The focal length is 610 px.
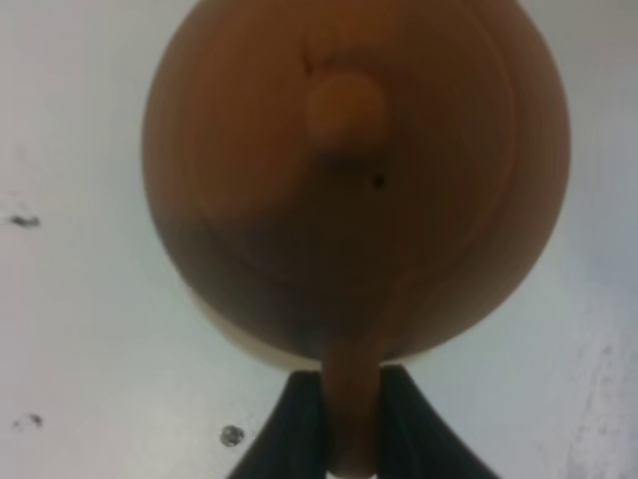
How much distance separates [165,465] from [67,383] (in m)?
0.044

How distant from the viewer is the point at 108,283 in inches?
8.04

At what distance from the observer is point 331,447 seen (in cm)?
10.6

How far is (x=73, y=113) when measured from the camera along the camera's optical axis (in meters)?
0.194

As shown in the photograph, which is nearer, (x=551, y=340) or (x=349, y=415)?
(x=349, y=415)

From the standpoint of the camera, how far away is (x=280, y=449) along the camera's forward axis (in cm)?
8.7

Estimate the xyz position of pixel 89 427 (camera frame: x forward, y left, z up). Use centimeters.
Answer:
(21.2, 8.0, -6.5)

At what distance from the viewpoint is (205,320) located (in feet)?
0.679

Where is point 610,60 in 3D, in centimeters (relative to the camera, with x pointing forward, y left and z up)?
(19.5, -9.2, 5.7)

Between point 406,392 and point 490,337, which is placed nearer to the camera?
point 406,392

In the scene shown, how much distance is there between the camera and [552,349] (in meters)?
0.211

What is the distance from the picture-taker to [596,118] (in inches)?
7.79

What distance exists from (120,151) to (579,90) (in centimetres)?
14.9

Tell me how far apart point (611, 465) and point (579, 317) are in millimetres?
56

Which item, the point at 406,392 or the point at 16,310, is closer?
the point at 406,392

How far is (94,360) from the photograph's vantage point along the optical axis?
0.684 ft

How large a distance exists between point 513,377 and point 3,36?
0.201 m
